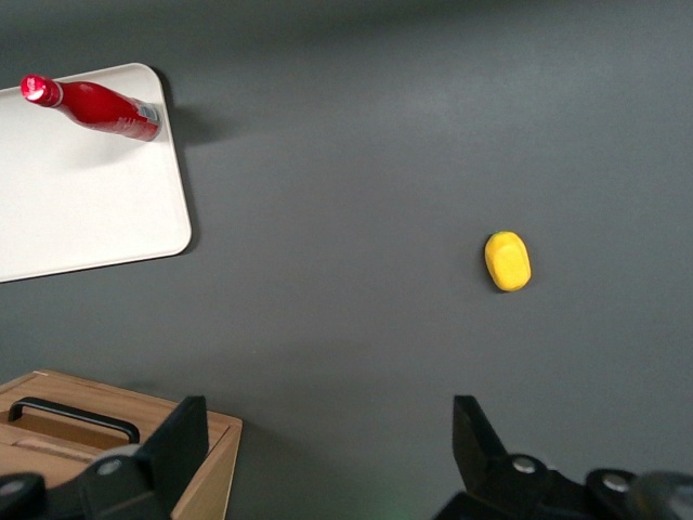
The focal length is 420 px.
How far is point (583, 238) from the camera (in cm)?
56.2
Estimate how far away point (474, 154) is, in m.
0.555
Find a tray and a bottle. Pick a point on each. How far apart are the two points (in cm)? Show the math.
Tray: at (92, 199), depth ≈ 59.6 cm
Bottle: at (92, 105), depth ≈ 44.1 cm
Offset across the image ≈ 12.4 cm
Depth offset = 59.6 − 44.1 = 15.5 cm
Straight-line distance = √(offset across the image² + depth offset²) = √(12.4² + 15.5²) = 19.8 cm
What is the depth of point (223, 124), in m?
0.570
